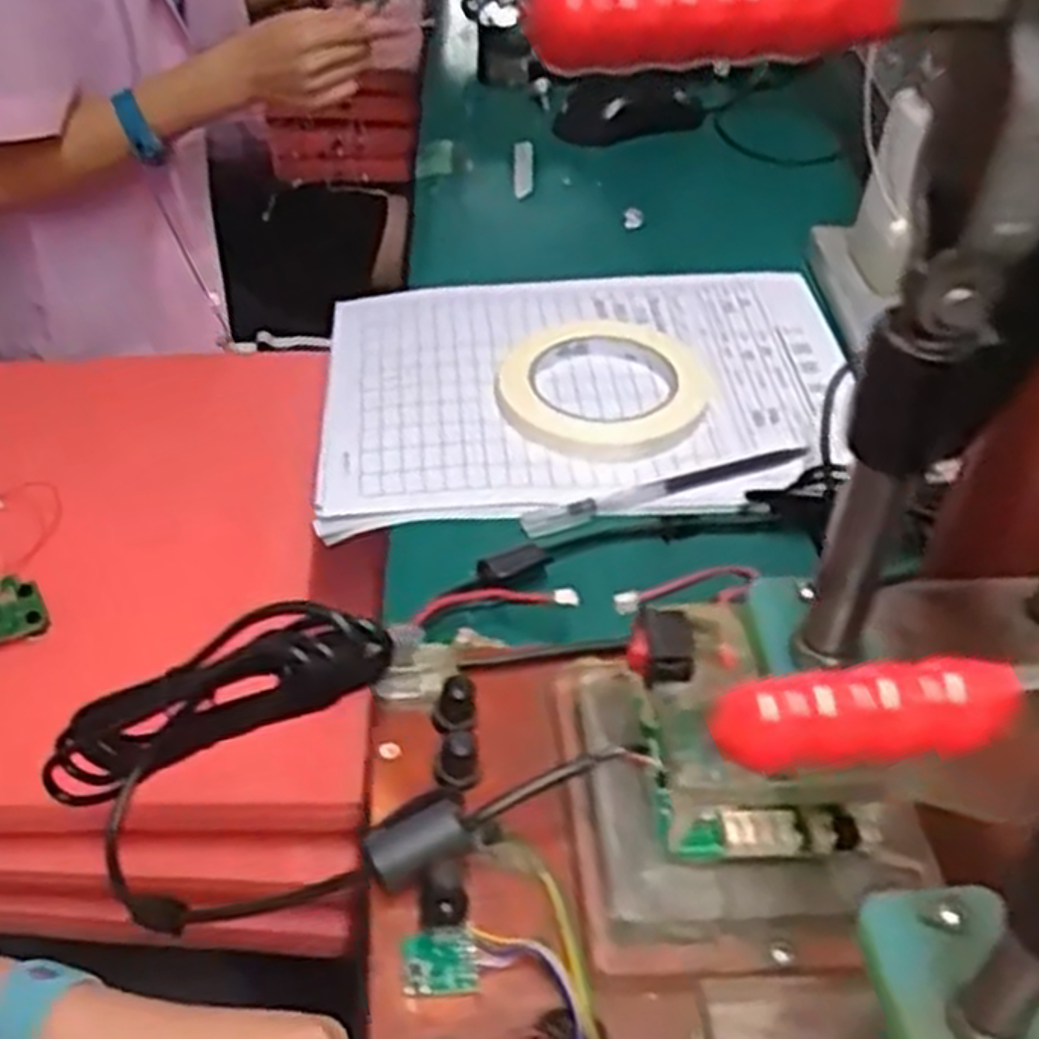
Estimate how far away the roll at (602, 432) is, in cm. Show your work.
Opposite edges: (495, 374), (709, 404)
True size ≈ 12.0 cm
Size in the image = √((709 - 495)² + (404 - 374)²) = 216 px
Focal length ≈ 1190 px
Distance = focal length × true size / size in the image = 1190 × 12.0 / 216 = 66.1 cm
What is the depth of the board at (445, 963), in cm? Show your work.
Opposite edges: (401, 963), (478, 963)
True size ≈ 2.2 cm
Size in the image = 478 - 401 = 77 px
Distance = focal length × true size / size in the image = 1190 × 2.2 / 77 = 34.0 cm
